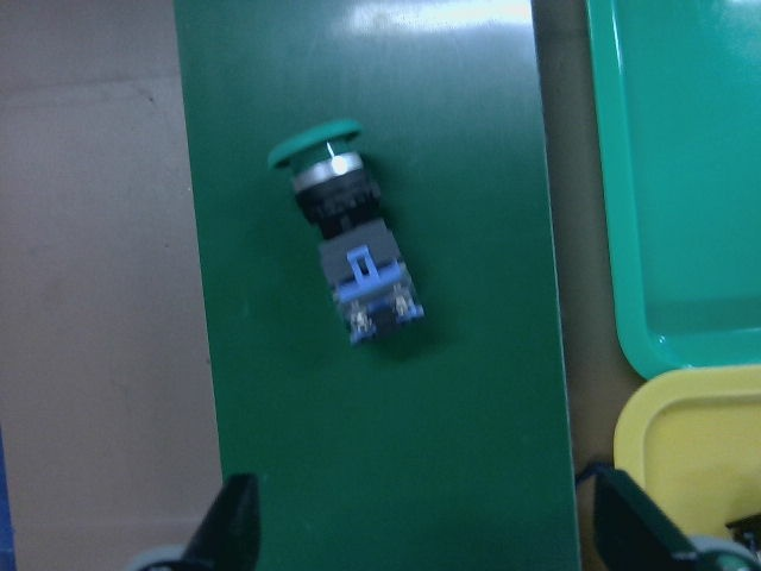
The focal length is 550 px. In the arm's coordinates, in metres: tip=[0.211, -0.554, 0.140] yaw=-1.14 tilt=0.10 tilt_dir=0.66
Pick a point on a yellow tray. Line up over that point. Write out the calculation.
Yellow tray: at (687, 431)
Going straight down, the gripper lands at: (416, 425)
Error right in the picture ≈ 0.149 m
Error up in the picture ≈ -0.022 m
Picture right, in the arm's axes = (cos(yaw), sin(yaw)) = (cos(-1.14), sin(-1.14)) = (0.418, -0.909)
Picture up, in the arm's axes = (-sin(yaw), cos(yaw)) = (0.909, 0.418)
Move = error right × picture right + error up × picture up = 0.149 × (0.418, -0.909) + (-0.022) × (0.909, 0.418) = (0.042, -0.145) m
New position = tip + move = (0.211, -0.554) + (0.042, -0.145) = (0.253, -0.699) m
Length of the move = √(0.042² + (-0.145)²) = 0.151 m
Lined up before moving (within 0.02 m)? 0.151 ≥ 0.02, so no
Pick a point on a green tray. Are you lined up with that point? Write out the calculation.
Green tray: at (678, 62)
Going straight down, the gripper lands at: (416, 425)
Error right in the picture ≈ 0.143 m
Error up in the picture ≈ 0.174 m
Picture right, in the arm's axes = (cos(yaw), sin(yaw)) = (cos(-1.14), sin(-1.14)) = (0.418, -0.909)
Picture up, in the arm's axes = (-sin(yaw), cos(yaw)) = (0.909, 0.418)
Move = error right × picture right + error up × picture up = 0.143 × (0.418, -0.909) + 0.174 × (0.909, 0.418) = (0.218, -0.057) m
New position = tip + move = (0.211, -0.554) + (0.218, -0.057) = (0.429, -0.611) m
Length of the move = √(0.218² + (-0.057)²) = 0.225 m
Lined up (within 0.02 m)? 0.225 ≥ 0.02, so no
